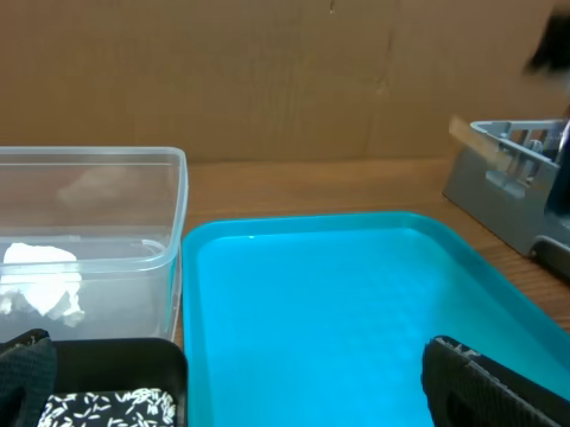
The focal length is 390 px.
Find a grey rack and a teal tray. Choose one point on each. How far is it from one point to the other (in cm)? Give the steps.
Grey rack: pixel (525, 202), depth: about 42.5 cm
Teal tray: pixel (359, 310), depth: about 33.9 cm
Offset across the image: about 23.4 cm
Depth offset = 42.5 - 33.9 = 8.6 cm
Total distance = sqrt(offset across the image^2 + depth offset^2) = sqrt(23.4^2 + 8.6^2) = 24.9 cm
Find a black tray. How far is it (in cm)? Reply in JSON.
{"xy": [156, 356], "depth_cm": 24.6}
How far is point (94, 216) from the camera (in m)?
0.40
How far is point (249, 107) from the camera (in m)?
0.57
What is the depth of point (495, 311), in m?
0.34
